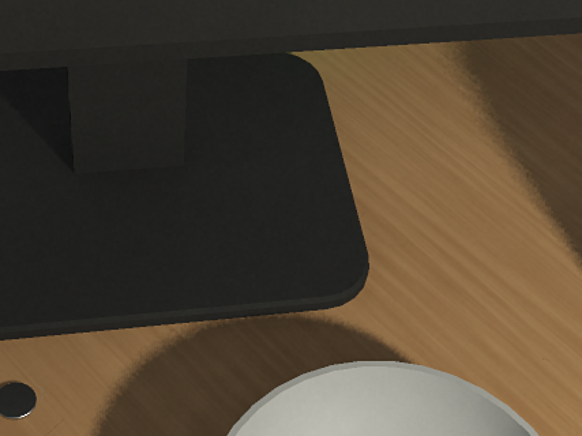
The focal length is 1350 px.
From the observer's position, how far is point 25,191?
0.666 m

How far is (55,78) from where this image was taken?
0.716 m

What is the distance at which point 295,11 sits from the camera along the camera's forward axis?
60.2 centimetres

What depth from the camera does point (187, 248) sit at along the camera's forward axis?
651 millimetres

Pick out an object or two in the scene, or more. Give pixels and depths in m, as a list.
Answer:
- monitor (128, 40): 0.598 m
- coin (15, 401): 0.600 m

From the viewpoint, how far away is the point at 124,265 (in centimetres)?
64.2

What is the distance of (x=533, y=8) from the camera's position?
2.055 feet

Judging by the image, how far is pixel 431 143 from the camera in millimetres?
722

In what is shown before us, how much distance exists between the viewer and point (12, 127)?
2.269 feet
